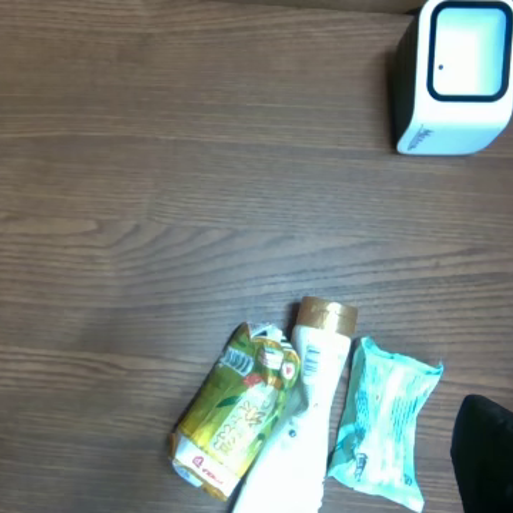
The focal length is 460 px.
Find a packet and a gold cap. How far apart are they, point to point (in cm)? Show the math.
Packet: at (224, 428), depth ≈ 36.0 cm
Gold cap: at (329, 315), depth ≈ 37.5 cm
Gap across the image ≈ 12.2 cm
Depth gap = 37.5 - 36.0 = 1.5 cm
Straight-line distance = sqrt(gap across the image^2 + depth gap^2) = sqrt(12.2^2 + 1.5^2) = 12.3 cm
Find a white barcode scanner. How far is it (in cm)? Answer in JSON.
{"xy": [455, 59], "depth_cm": 40.1}
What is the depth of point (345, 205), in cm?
44.9
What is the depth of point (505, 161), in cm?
46.3
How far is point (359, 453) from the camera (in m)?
0.371
